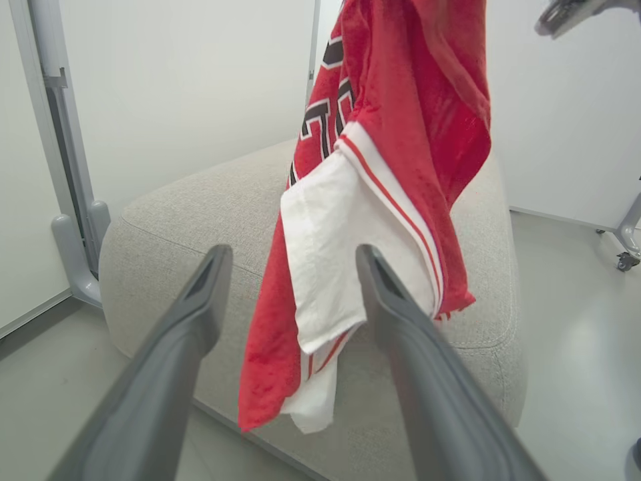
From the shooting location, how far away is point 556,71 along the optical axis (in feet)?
3.61

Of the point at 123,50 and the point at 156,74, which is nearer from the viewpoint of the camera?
the point at 123,50

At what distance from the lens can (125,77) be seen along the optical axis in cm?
64.5

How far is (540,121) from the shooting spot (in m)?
1.19

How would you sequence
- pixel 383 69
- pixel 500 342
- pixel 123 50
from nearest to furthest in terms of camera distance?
pixel 383 69 < pixel 500 342 < pixel 123 50

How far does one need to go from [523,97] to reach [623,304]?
757mm

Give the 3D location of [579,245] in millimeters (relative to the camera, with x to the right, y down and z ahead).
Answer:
(984, 19, 1250)

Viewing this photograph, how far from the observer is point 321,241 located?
0.648ft

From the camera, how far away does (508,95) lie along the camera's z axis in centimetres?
119.4

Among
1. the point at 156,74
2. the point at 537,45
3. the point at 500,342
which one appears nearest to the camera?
the point at 500,342

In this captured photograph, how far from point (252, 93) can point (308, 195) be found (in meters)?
1.03

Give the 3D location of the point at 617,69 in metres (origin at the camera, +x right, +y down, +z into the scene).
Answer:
(0.965, -0.553, 1.029)

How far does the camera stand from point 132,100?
67.7cm

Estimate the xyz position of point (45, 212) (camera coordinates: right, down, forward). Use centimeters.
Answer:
(-51.6, -5.2, 57.3)

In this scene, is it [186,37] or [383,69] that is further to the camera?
[186,37]

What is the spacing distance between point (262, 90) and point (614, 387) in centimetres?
126.2

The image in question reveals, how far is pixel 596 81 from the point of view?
3.497 ft

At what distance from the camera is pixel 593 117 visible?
111.9 cm

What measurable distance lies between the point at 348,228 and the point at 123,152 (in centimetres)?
69.8

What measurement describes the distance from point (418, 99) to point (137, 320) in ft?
1.45

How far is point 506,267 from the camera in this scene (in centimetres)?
39.9

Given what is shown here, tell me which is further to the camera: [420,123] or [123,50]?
[123,50]

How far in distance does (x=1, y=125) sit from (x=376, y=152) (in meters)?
0.62
